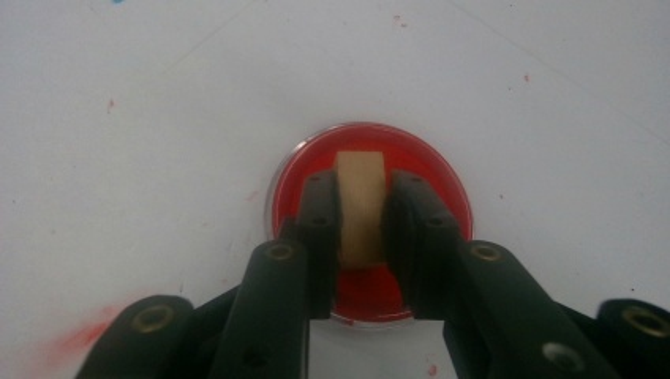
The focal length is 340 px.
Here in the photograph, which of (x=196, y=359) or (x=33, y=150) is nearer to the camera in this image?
(x=196, y=359)

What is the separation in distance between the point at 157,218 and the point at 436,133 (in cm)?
12.5

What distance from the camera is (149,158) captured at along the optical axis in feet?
0.45

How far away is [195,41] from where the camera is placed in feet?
0.52

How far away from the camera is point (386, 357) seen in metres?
0.12

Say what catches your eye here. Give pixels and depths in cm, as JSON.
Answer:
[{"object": "wooden stamp", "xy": [361, 202], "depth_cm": 10.0}]

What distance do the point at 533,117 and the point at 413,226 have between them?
12.9 cm

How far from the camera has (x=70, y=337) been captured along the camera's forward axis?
11.4 cm

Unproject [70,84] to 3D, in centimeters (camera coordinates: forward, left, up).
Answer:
(14.4, 11.2, 4.5)

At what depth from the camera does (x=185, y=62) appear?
15.5 centimetres

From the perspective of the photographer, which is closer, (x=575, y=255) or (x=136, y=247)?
(x=136, y=247)

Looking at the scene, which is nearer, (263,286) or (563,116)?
(263,286)

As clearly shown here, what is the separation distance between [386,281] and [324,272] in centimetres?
3.6

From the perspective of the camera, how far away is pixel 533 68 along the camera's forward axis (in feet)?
0.60

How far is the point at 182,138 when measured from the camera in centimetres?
14.3

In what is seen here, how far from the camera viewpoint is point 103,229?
12.7 cm

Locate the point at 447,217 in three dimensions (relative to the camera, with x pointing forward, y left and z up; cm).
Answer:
(8.1, -2.7, -0.6)

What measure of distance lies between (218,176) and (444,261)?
0.319 ft
